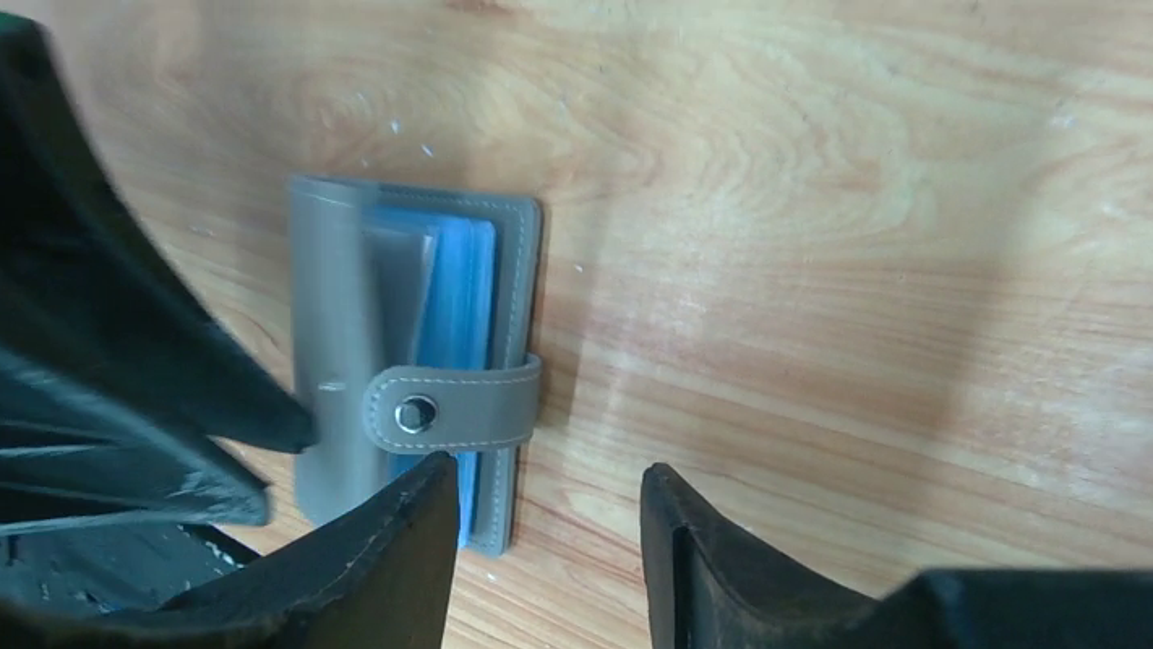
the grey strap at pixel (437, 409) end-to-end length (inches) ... 1.7
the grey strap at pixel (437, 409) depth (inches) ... 6.6
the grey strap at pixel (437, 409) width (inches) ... 0.8
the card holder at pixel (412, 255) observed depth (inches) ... 7.2
